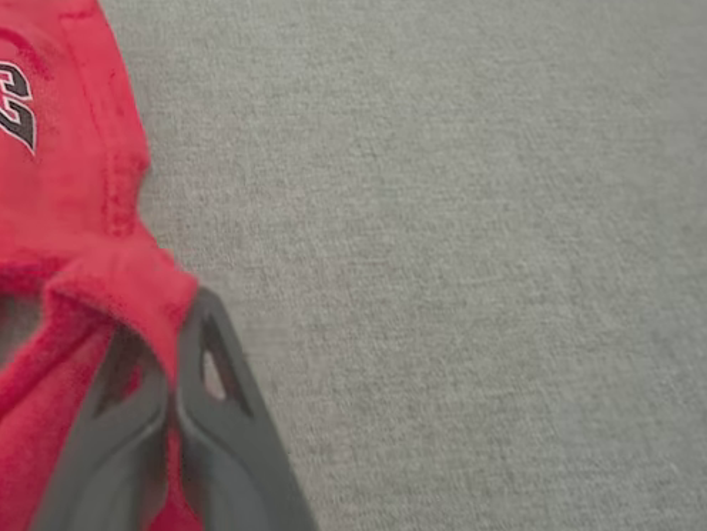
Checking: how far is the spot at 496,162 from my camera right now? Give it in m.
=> The camera is 0.256 m from the spot at 496,162.
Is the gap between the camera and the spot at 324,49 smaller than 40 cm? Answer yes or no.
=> Yes
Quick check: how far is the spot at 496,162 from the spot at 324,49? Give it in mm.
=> Estimated: 82 mm.
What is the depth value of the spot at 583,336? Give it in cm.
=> It's roughly 21.9 cm from the lens.
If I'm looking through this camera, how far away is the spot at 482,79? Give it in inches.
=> Somewhere near 11.3 in.
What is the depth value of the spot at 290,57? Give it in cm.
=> 27.4 cm, roughly.
